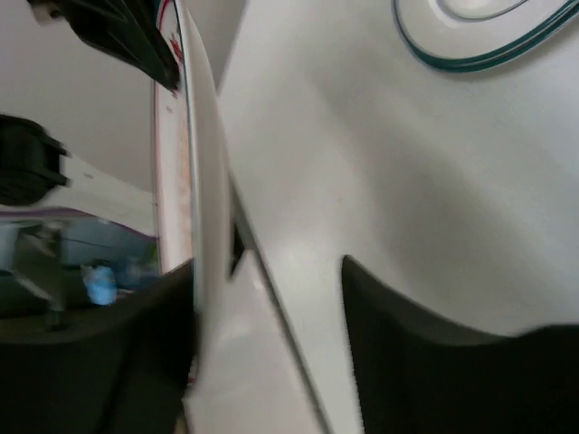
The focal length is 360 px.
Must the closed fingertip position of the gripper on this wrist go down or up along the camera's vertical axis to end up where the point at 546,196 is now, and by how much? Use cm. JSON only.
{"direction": "up", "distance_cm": 3.4}

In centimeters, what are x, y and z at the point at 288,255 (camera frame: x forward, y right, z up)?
(53.2, -0.3, -4.9)

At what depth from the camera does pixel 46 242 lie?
102.7 centimetres

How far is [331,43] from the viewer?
43.8cm

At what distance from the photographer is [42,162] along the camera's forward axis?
42.8cm

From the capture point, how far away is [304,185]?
0.494m

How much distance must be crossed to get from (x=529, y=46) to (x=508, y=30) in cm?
2.6

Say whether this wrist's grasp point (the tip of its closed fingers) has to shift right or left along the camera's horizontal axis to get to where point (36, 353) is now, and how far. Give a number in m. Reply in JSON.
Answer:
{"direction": "left", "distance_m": 0.027}

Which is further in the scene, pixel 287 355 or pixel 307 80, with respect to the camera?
pixel 287 355

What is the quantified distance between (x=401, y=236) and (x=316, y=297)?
6.55 inches

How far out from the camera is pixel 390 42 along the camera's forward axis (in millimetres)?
359

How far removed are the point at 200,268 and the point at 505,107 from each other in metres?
0.271

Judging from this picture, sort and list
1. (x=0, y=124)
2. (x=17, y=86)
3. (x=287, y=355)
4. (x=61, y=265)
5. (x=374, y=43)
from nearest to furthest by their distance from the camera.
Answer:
(x=374, y=43) → (x=0, y=124) → (x=287, y=355) → (x=17, y=86) → (x=61, y=265)

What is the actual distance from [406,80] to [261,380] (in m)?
0.503

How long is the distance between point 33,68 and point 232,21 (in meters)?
0.394

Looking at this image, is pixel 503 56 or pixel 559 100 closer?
pixel 559 100

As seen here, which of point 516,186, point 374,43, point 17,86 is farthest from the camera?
point 17,86

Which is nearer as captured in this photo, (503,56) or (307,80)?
(503,56)

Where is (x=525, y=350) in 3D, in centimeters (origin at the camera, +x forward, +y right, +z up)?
(3.7, 2.5, -1.3)

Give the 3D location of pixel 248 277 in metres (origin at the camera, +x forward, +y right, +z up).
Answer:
(0.636, -0.074, -0.098)

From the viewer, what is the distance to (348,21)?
1.350 ft

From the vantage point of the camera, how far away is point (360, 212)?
15.74 inches

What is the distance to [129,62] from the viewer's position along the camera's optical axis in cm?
20.4

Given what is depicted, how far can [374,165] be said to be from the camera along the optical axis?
381 millimetres

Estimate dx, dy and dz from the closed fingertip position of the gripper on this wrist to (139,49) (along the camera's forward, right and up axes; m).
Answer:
(0.038, -0.074, 0.109)

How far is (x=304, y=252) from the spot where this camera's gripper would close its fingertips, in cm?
34.9

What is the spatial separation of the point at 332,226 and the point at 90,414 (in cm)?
39.0
